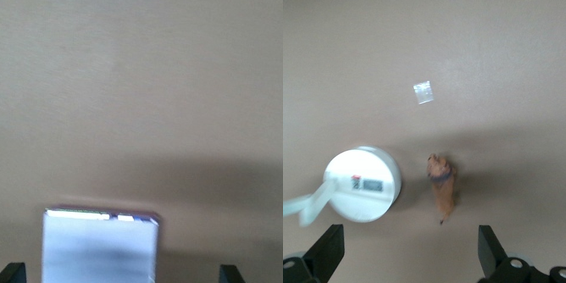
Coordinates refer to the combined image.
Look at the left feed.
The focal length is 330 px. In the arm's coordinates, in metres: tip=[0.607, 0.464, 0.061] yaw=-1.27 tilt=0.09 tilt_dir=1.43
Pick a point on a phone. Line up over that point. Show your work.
Phone: at (99, 273)
Going straight down, the gripper lands at: (136, 239)
Offset right in the image ≈ -0.025 m
Offset up in the image ≈ -0.023 m
Image right, in the arm's axes = (cos(yaw), sin(yaw)) = (cos(-1.27), sin(-1.27)) = (0.296, -0.955)
Image up, in the arm's axes = (-sin(yaw), cos(yaw)) = (0.955, 0.296)
Move = offset right × image right + offset up × image up = -0.025 × (0.296, -0.955) + (-0.023) × (0.955, 0.296) = (-0.029, 0.017) m
New position = tip + move = (0.607, 0.464) + (-0.029, 0.017) = (0.578, 0.481) m
Distance to move = √((-0.029)² + 0.017²) = 0.034 m
Lined up before moving (within 0.02 m)? 0.034 ≥ 0.02, so no
